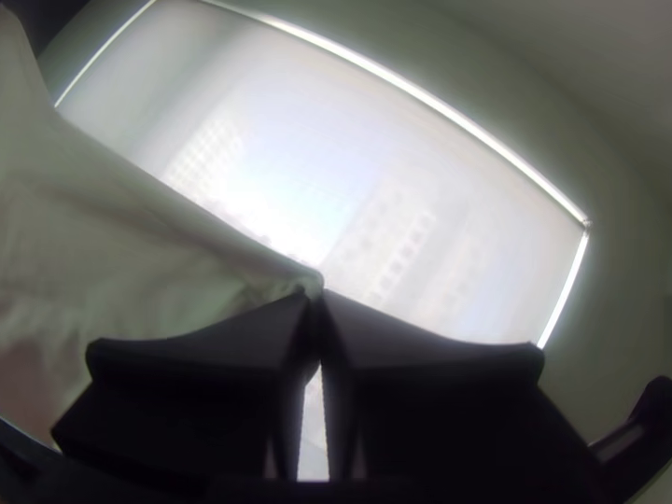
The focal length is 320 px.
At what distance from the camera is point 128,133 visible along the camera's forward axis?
2.696 ft

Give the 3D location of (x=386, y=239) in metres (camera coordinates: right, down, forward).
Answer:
(0.128, -0.031, 0.804)

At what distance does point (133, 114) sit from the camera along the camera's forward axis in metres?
0.829

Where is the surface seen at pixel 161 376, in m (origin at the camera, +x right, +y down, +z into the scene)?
(-0.023, 0.018, 0.037)

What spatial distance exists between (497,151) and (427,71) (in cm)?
32.5

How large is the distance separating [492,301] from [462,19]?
945 millimetres

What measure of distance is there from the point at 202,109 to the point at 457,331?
3.153ft

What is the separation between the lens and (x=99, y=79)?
33.16 inches

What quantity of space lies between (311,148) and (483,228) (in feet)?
1.700

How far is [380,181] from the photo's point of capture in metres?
0.818

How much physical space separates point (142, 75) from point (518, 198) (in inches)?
51.17

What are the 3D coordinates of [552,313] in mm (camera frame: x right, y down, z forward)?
(647, 202, 793)

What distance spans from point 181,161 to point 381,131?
0.575 meters

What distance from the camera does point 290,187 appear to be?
81.2 centimetres

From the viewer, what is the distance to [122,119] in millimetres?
827

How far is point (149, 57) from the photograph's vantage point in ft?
2.796

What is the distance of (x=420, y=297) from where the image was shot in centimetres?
79.2

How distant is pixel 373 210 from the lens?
0.810 m
